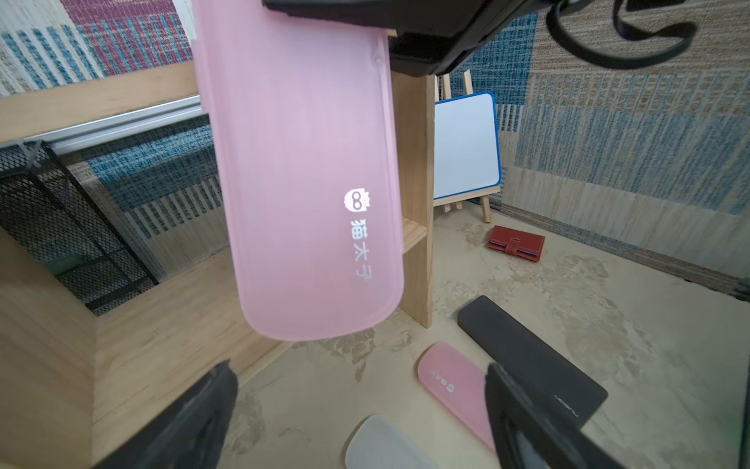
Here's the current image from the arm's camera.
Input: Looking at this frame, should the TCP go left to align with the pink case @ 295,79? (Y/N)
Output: Y
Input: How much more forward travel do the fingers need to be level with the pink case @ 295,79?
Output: 5.5 cm
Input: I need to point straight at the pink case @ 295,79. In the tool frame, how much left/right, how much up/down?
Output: 2.7 cm left, 9.0 cm up
